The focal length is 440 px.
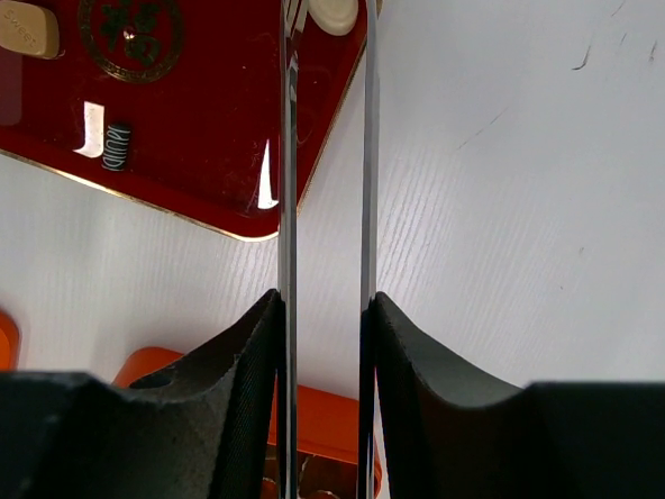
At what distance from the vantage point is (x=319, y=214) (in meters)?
0.276

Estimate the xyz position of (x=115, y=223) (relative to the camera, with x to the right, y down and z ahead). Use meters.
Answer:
(-0.134, -0.016, 0.270)

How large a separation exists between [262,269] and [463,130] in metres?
0.152

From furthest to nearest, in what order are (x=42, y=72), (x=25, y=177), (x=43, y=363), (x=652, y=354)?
(x=652, y=354), (x=43, y=363), (x=25, y=177), (x=42, y=72)

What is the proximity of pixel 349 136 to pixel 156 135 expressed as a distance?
11.2 centimetres

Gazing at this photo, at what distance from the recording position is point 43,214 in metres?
0.266

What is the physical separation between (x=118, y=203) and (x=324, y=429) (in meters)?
0.192

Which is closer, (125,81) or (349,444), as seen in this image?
(125,81)

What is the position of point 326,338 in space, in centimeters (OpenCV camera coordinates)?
(-0.4, 6.2, 30.8)

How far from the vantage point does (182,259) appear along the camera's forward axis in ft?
0.922

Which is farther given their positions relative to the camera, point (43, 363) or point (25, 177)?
point (43, 363)

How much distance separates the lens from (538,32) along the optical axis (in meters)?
0.247

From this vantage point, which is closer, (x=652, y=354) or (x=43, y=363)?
(x=43, y=363)

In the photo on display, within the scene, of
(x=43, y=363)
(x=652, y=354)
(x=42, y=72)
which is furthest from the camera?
(x=652, y=354)

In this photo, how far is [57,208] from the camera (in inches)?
10.44

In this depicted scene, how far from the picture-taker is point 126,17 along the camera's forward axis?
0.756 ft

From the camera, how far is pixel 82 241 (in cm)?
27.3

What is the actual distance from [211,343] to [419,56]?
21.3 centimetres

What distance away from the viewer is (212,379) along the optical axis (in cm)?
7.5

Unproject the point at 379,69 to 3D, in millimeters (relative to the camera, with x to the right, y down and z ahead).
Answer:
(27, -103, 249)

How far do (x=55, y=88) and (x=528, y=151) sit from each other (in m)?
0.277

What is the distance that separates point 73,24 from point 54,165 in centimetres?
7.6

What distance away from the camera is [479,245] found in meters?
0.290
